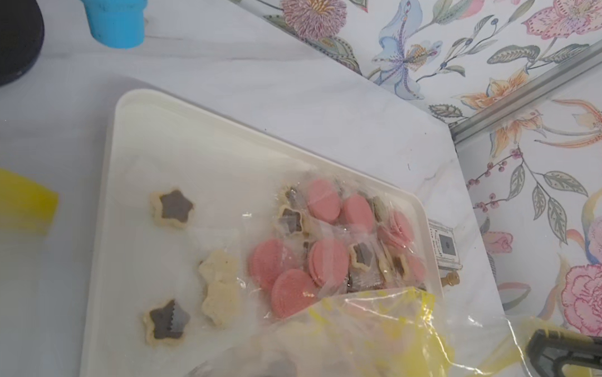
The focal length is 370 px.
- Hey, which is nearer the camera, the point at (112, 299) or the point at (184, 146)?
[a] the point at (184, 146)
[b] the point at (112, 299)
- b
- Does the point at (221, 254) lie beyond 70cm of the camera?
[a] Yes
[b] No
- b
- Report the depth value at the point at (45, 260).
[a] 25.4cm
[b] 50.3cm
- a
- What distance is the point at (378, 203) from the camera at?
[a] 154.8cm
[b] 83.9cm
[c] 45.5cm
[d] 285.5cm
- c
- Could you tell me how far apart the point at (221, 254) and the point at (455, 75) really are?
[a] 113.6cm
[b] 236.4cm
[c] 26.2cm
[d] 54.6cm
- d
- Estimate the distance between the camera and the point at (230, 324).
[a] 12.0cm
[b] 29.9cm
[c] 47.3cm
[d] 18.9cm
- b
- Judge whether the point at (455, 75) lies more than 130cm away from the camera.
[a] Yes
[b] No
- b
